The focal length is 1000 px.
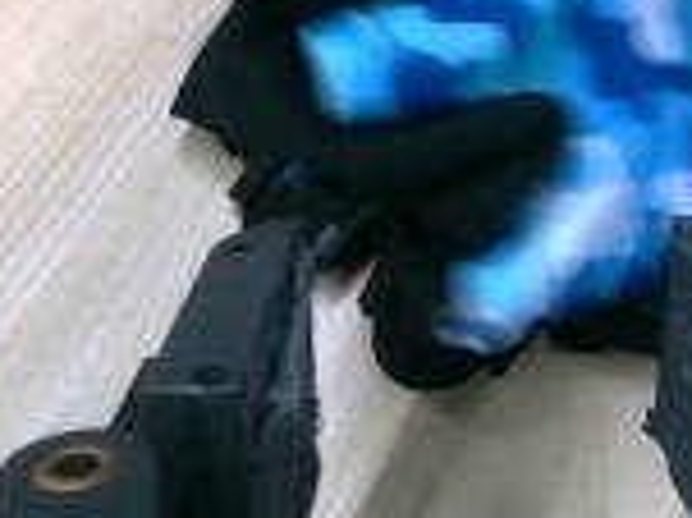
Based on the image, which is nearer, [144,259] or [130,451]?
[130,451]

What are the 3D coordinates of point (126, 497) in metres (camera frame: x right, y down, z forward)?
(-0.014, 0.016, 0.067)

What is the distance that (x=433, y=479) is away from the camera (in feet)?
0.44

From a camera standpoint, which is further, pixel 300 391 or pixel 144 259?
pixel 144 259

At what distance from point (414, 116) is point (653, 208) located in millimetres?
30

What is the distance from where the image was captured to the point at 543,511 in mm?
130

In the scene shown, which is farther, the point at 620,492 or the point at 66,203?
the point at 66,203

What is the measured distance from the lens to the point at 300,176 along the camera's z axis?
151mm

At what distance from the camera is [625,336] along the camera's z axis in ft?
0.45

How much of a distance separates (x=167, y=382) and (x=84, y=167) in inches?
3.73

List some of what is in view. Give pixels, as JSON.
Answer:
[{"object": "glove", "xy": [634, 20]}]

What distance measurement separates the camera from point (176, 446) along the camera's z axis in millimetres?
74

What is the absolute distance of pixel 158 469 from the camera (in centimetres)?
7.1

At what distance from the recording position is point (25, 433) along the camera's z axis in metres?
0.14

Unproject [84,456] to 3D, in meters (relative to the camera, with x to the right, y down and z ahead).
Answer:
(-0.018, 0.014, 0.072)

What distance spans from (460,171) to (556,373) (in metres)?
0.04

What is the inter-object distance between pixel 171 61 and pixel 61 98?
0.02 metres

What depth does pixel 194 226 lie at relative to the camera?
155 mm
